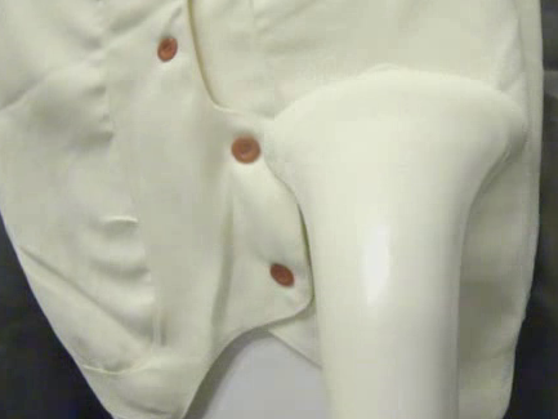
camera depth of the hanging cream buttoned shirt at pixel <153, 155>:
23.4cm
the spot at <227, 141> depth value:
21.8cm
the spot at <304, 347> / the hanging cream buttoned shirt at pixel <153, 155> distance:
15.6cm
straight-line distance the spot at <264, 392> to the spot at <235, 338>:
5.2cm
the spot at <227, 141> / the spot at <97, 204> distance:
10.7cm
